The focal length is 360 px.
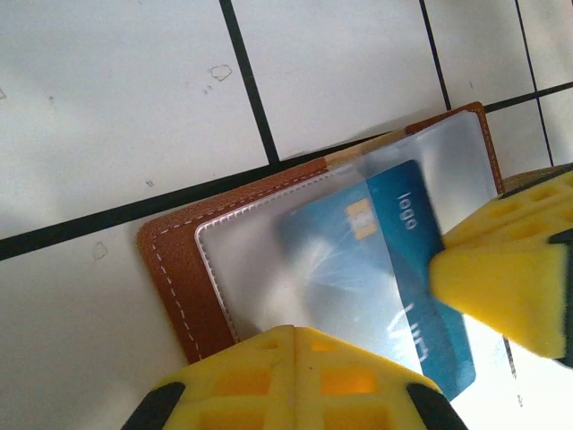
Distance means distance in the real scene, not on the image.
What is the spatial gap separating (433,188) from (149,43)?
106 millimetres

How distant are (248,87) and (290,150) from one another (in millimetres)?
22

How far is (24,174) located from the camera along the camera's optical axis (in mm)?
72

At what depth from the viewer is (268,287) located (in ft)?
0.304

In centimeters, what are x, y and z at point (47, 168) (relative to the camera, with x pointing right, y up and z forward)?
(-5.0, 1.0, 7.4)

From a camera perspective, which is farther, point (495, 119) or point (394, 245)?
point (495, 119)

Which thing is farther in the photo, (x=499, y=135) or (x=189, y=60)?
(x=499, y=135)

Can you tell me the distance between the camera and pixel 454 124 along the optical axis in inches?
5.65

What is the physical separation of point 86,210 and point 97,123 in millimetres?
20

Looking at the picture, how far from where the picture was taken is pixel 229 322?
3.46 inches

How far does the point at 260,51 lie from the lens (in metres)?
0.105

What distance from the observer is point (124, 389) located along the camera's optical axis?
0.078 m

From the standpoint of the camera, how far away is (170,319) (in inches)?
3.28

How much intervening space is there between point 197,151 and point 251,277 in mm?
35

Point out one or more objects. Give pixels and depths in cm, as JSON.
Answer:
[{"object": "card", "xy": [394, 260], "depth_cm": 11.2}]

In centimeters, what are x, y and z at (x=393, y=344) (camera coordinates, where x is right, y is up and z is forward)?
(3.5, -4.1, 11.3)

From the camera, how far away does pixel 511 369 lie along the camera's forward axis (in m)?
0.172

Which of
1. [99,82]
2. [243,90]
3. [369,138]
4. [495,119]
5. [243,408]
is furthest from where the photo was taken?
[495,119]
